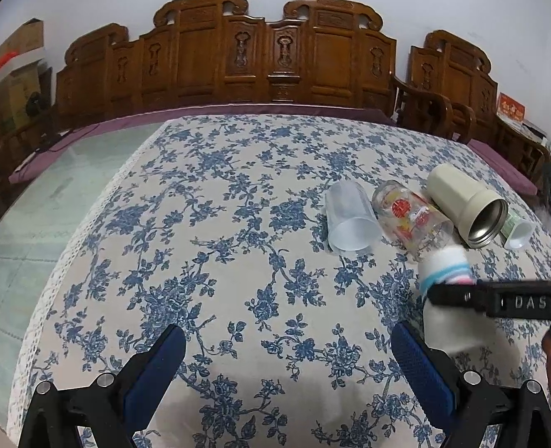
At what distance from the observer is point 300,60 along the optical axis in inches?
44.47

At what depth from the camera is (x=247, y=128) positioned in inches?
22.91

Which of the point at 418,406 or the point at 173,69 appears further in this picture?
the point at 173,69

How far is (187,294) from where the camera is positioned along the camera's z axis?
0.776 ft

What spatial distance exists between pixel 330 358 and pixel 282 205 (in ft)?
0.70

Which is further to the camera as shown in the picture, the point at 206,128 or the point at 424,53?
the point at 424,53

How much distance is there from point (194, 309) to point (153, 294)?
50mm

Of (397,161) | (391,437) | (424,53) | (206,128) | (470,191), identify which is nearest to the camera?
(391,437)

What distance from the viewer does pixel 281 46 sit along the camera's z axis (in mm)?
1094

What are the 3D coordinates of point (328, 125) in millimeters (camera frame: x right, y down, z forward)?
(136, -263, 631)

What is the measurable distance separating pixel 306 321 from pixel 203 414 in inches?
4.84

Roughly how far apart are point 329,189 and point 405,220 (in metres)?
0.10

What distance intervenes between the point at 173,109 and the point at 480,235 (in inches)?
54.14

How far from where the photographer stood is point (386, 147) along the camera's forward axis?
0.55 meters

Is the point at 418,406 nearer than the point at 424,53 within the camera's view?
Yes

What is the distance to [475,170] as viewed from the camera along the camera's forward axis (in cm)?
53.6

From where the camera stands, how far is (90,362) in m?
0.17

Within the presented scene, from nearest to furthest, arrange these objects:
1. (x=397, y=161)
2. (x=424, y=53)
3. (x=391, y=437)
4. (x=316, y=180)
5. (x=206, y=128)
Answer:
(x=391, y=437) < (x=316, y=180) < (x=397, y=161) < (x=206, y=128) < (x=424, y=53)

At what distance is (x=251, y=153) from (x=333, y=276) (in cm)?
30.4

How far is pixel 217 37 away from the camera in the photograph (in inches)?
41.83

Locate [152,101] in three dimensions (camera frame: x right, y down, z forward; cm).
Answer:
(-69.2, -70.3, 120.2)

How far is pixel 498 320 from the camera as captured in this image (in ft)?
0.67

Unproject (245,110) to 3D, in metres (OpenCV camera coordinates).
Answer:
(-0.140, -0.522, 1.094)
